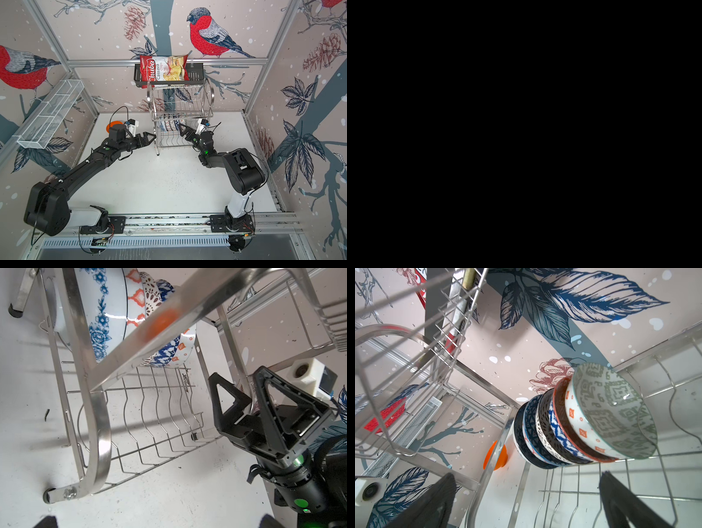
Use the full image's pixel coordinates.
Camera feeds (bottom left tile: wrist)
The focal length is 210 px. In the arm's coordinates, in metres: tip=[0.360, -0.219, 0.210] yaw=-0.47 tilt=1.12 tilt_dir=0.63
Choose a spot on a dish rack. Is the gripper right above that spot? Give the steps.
Dish rack: pixel (97, 431)
Where the gripper would land: (30, 522)
Gap right in the picture ≈ -0.008 m, after correcting for the viewing angle (in raw pixels, the point is right of the landing spot)
Gap up in the picture ≈ 0.054 m
Picture right, in the arm's axes = (cos(yaw), sin(yaw)) = (cos(-0.47), sin(-0.47)) = (0.892, -0.453)
Picture up, in the arm's axes = (-sin(yaw), cos(yaw)) = (0.453, 0.892)
Move = gap right · picture right + gap up · picture up = -0.008 · (0.892, -0.453) + 0.054 · (0.453, 0.892) = (0.017, 0.052) m
Goal = tip + move = (0.360, -0.219) + (0.017, 0.052) = (0.377, -0.167) m
Length of the move = √(0.017² + 0.052²) = 0.055 m
Lined up (within 0.02 m)? 0.055 ≥ 0.02, so no
